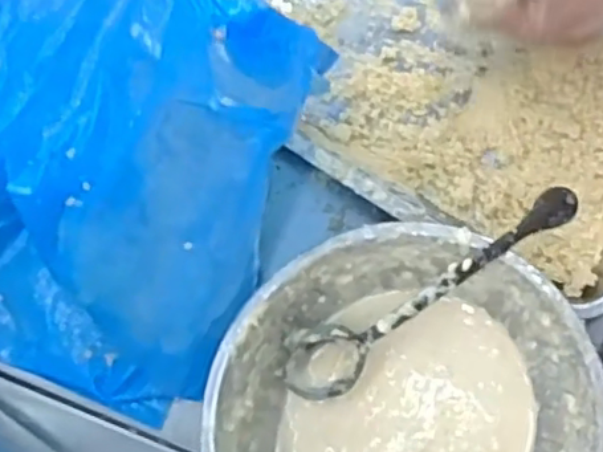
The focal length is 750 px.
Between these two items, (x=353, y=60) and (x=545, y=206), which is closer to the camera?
(x=545, y=206)

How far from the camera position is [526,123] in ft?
1.679

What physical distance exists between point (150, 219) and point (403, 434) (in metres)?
0.214

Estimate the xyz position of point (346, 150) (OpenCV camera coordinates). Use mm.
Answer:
(33, -53, 530)

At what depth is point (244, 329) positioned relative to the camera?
45.9cm

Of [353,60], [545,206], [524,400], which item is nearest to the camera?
[545,206]

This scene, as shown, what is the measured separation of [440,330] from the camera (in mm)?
499

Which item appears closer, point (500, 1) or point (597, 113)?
point (500, 1)

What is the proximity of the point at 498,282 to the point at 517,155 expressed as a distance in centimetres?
9.9

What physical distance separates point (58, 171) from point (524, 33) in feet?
0.968

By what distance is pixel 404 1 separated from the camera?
0.548m

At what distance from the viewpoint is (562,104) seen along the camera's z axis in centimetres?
50.8

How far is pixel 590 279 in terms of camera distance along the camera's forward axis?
0.475 metres

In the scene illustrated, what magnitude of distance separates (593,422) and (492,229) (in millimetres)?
148

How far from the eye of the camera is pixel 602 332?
444mm

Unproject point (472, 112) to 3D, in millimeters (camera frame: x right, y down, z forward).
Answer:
(121, -81, 519)

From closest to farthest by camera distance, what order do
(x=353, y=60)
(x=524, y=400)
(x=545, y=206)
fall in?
(x=545, y=206) → (x=524, y=400) → (x=353, y=60)

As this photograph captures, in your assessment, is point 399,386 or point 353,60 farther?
point 353,60

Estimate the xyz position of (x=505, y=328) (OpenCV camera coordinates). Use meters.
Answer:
(0.137, 0.069, 0.491)

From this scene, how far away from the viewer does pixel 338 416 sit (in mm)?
507

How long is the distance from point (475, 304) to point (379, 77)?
17.6 centimetres

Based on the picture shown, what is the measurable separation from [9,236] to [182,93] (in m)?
0.165

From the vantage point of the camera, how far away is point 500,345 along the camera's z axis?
0.492 metres
